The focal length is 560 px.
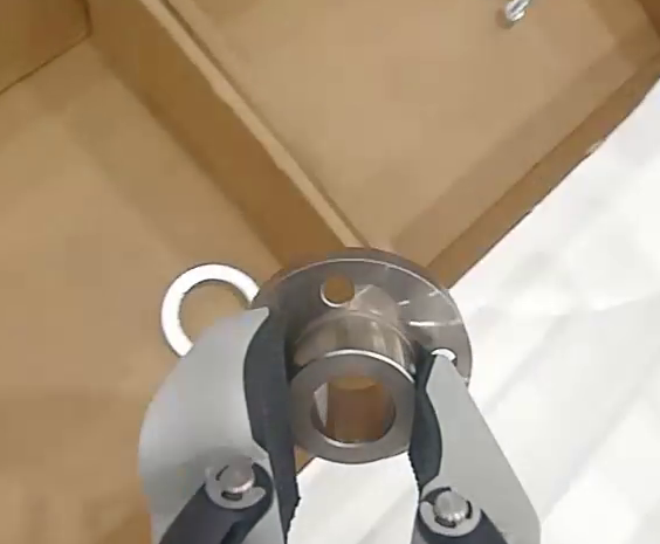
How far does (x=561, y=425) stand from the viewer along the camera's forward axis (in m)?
0.338

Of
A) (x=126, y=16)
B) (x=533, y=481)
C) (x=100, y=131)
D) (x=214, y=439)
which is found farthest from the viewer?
(x=533, y=481)

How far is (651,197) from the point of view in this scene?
1.292ft

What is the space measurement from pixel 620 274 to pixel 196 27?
0.301 meters

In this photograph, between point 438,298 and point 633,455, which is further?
point 633,455

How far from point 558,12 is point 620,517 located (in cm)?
33.5

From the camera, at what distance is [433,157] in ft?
1.118

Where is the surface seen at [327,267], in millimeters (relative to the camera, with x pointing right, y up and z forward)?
(-1, 1, 138)

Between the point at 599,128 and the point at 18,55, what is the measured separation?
0.972 ft

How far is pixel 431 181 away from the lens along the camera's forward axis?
337 millimetres

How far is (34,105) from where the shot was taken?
276mm

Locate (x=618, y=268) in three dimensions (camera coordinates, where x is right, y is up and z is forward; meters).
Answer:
(0.194, 0.003, 0.376)

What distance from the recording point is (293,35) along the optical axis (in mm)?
326

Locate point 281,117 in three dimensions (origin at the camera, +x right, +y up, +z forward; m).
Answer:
(-0.026, 0.081, 0.315)

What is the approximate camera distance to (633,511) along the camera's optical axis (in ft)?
1.130

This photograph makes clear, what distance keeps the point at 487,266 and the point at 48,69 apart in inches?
9.95

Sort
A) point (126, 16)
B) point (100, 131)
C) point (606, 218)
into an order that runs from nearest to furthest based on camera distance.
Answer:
point (126, 16) → point (100, 131) → point (606, 218)

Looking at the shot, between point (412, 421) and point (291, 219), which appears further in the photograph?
point (291, 219)

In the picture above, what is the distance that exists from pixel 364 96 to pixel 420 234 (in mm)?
83

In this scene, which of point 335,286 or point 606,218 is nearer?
point 335,286

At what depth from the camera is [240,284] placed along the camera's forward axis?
0.274 meters

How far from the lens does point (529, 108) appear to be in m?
0.368

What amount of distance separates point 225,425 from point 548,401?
28.9 centimetres
